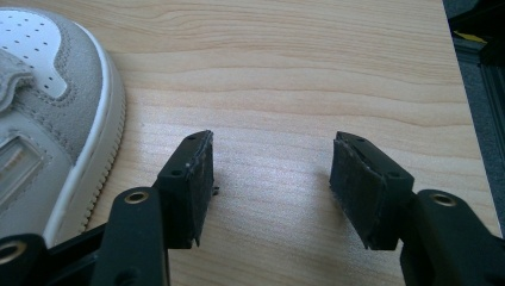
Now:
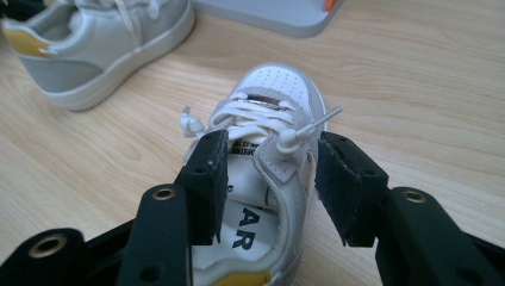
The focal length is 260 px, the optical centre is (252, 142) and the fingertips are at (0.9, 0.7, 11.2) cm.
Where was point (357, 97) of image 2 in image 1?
[178, 50]
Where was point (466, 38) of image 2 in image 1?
out of view
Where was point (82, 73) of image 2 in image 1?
out of view
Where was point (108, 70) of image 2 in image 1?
out of view
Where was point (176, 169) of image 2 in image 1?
out of view
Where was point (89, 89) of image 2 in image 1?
out of view
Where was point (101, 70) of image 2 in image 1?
out of view
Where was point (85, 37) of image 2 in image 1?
out of view
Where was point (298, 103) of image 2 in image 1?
[24, 58]
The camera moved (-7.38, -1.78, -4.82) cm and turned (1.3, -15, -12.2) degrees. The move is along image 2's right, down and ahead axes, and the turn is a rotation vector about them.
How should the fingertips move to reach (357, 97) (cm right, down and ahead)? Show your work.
Match in image 1: (178, 50)
Lens distortion: small
With the camera's turn undone = (178, 50) rotated by (-1.3, 15, 12.2) degrees = (267, 53)
Parallax in x = 267 - 357 = -90 px
Pixels from centre = 267 - 252 = 15 px
Depth = (focal length × move right - pixels from centre × move ahead) / parallax = (260 × (-7.38) - 15 × (-4.82)) / (-90) = (-1918.8 - (-72.3)) / (-90) = -1846.5 / (-90) = 20.5 cm
Right of the camera = (x - centre x) × depth / focal length = (357 - 252) × 20.5 / 260 = 8.3 cm
Down from the camera = (y - centre y) × depth / focal length = (97 - 142) × 20.5 / 260 = -3.5 cm
Offset = (right, down, depth) - fingertips = (8.3, -3.5, 20.5) - (0.9, 0.7, 11.2) = (7.4, -4.2, 9.3) cm
Between the fingers? no
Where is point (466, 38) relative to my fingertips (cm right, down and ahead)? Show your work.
Match in image 1: out of view, so can't triangulate
Estimated depth ≈ 22.3 cm
Right of the camera ≈ 18.6 cm
Down from the camera ≈ -9.0 cm
Offset = (right, down, depth) - fingertips = (18.6, -9.0, 22.3) - (0.9, 0.7, 11.2) = (17.7, -9.7, 11.1) cm
Between the fingers? no
